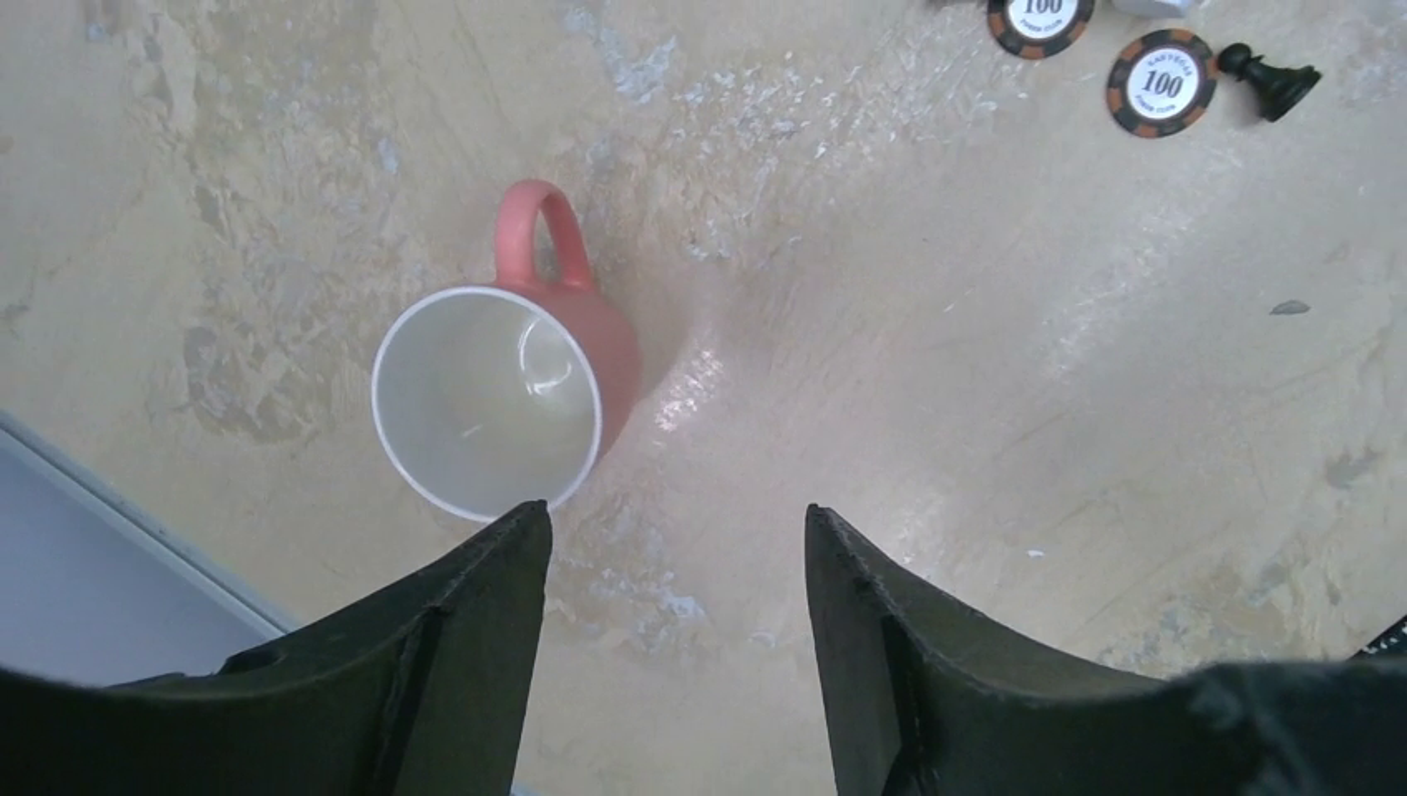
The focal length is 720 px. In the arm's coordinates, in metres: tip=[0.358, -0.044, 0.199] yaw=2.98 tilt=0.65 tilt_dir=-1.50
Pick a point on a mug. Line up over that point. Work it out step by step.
Mug: pixel (505, 372)
Where the gripper would land: (762, 373)
Error right in the image ~ -0.121 m
Error up in the image ~ -0.002 m
Image right, in the arm's axes = (cos(yaw), sin(yaw)) = (cos(2.98), sin(2.98)) = (-0.987, 0.161)
Image up, in the arm's axes = (-sin(yaw), cos(yaw)) = (-0.161, -0.987)
Move = error right * image right + error up * image up = -0.121 * (-0.987, 0.161) + (-0.002) * (-0.161, -0.987) = (0.120, -0.018) m
New position = tip + move = (0.358, -0.044) + (0.120, -0.018) = (0.478, -0.062) m
Length of the move = sqrt(0.120**2 + (-0.018)**2) = 0.121 m
Lined up to begin with (within 0.02 m)? 0.121 >= 0.02, so no
